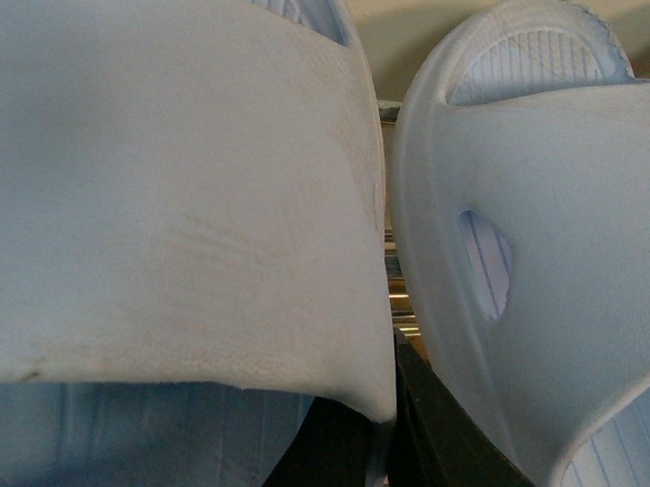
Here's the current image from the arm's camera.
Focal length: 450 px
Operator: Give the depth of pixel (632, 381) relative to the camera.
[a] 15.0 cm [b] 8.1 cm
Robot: [b]
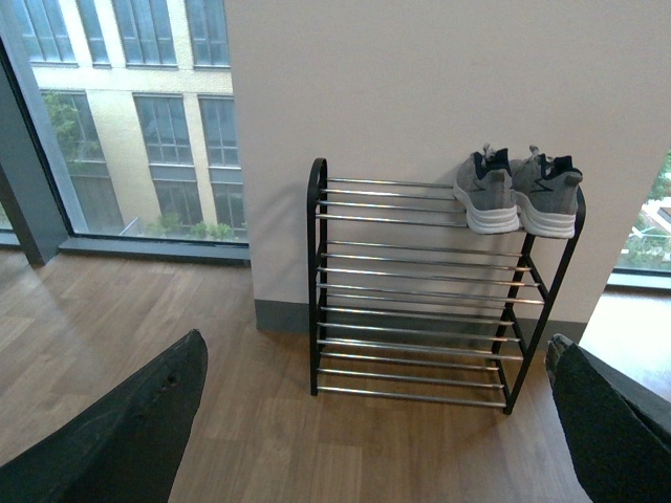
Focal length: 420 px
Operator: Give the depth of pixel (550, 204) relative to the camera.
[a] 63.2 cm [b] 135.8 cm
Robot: [a]
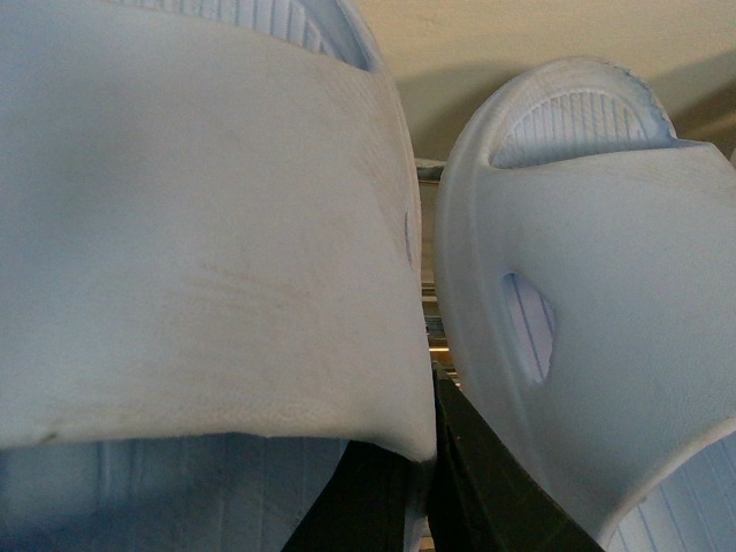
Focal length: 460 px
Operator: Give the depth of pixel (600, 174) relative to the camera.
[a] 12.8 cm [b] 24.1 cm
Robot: [a]
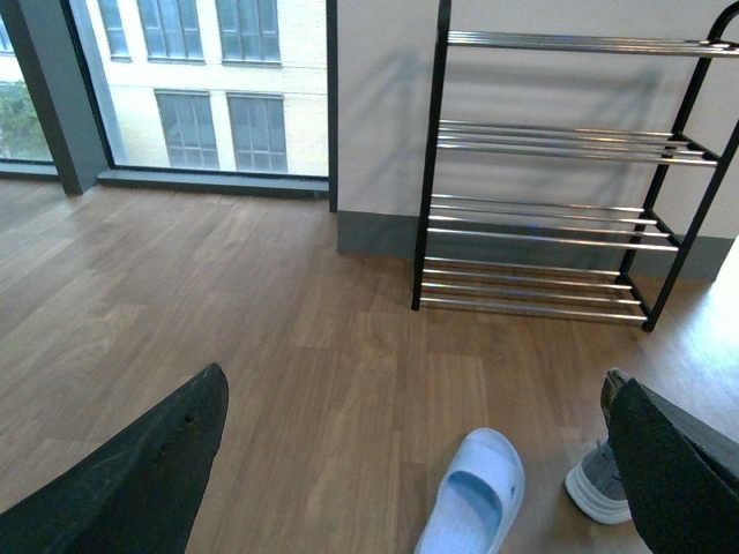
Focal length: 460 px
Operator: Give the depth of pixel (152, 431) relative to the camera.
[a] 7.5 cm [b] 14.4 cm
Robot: [a]
